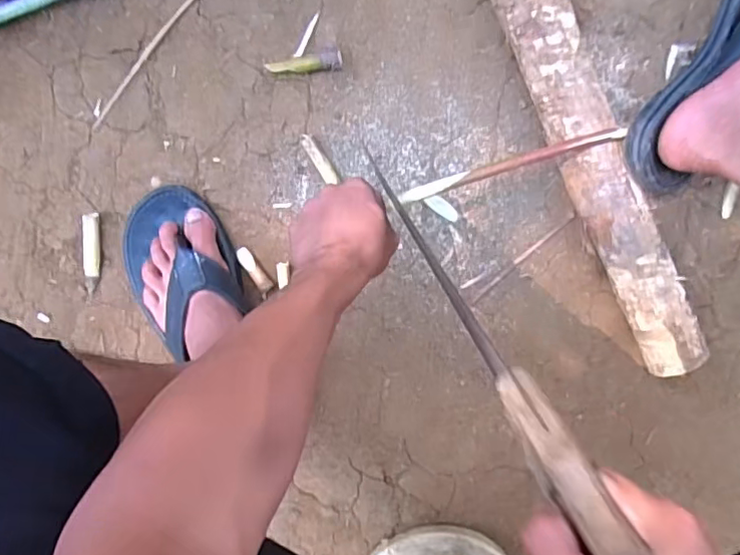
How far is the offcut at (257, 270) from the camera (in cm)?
62.3
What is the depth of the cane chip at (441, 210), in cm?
61.4
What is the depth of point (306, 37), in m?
0.61
